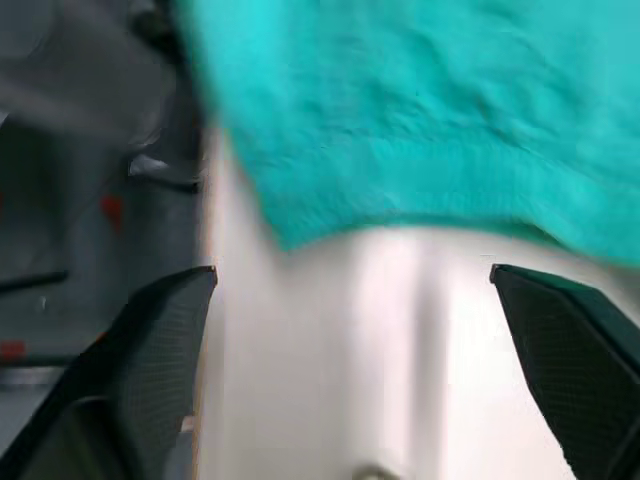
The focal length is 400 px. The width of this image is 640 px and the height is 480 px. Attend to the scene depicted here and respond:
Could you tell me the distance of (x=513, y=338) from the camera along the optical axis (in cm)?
9.4

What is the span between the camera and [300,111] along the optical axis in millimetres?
121

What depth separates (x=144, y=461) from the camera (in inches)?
2.50

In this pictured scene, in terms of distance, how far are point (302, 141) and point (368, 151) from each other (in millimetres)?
21

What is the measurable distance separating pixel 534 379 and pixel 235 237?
0.093 meters

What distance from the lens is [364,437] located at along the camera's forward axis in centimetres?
15.0

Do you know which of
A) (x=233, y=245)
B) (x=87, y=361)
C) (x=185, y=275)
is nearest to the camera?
(x=87, y=361)

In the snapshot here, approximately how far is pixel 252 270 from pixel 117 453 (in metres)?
0.078

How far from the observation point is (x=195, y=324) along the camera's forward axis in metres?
0.087

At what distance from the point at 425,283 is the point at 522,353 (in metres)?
0.058

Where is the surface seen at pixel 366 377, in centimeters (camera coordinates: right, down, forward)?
(1.9, 5.2, 14.8)

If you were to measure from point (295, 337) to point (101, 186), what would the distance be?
32.16 inches

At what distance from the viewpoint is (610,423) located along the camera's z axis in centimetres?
6.2

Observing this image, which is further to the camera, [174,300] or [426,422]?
[426,422]

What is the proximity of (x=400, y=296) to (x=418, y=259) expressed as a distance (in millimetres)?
15

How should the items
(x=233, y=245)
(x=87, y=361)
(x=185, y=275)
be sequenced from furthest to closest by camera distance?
1. (x=233, y=245)
2. (x=185, y=275)
3. (x=87, y=361)

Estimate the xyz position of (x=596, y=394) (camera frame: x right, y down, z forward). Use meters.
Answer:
(0.047, 0.026, 0.065)

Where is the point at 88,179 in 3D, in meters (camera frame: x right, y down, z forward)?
(-0.468, -0.124, 0.809)

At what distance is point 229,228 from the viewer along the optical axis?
131mm

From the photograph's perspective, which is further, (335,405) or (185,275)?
(335,405)

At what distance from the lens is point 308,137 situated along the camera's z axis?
12.2 cm

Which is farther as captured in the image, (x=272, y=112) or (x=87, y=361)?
(x=272, y=112)

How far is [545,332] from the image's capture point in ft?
0.260
